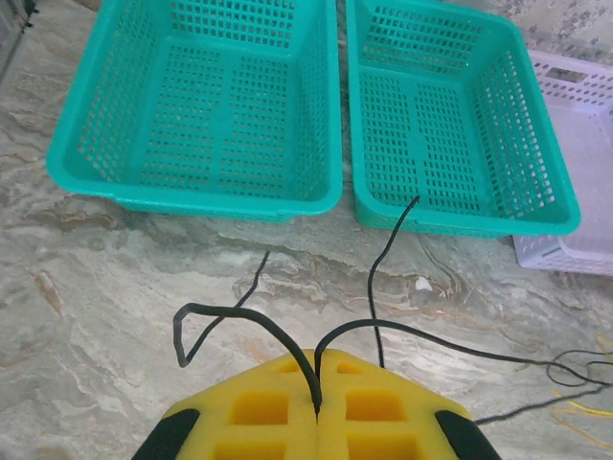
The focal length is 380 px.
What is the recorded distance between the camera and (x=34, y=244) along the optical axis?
15.27 inches

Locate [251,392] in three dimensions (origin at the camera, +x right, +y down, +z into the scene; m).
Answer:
(-0.011, 0.031, 0.071)

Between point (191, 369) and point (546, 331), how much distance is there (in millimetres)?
422

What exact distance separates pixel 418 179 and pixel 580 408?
13.11 inches

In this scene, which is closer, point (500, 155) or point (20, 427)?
point (20, 427)

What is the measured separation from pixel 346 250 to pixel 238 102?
25.1cm

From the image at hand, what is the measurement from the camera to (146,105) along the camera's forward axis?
47.8cm

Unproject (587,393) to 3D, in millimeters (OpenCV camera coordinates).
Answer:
(327, 192, 439)

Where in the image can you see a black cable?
(376, 323)

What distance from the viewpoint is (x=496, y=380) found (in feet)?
1.392

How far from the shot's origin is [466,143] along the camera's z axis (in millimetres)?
565

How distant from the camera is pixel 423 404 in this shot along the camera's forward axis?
0.065m

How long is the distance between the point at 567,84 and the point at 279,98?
473mm

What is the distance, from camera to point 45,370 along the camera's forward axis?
1.129 feet

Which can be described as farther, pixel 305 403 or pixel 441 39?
pixel 441 39

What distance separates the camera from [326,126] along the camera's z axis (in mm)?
403

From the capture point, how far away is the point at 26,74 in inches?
18.52

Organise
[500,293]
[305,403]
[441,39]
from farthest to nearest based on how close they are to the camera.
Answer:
[441,39] → [500,293] → [305,403]
